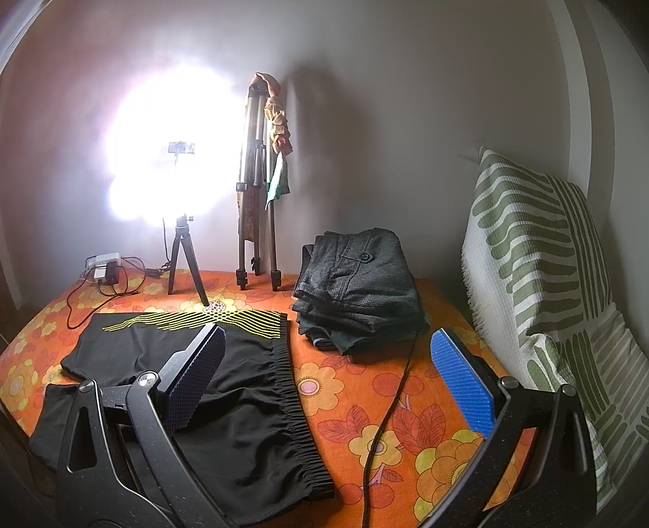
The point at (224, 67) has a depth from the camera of 17.9 inches.
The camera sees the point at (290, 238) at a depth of 25.6 inches.
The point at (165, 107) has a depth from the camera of 18.6 inches.
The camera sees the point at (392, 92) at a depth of 20.0 inches.
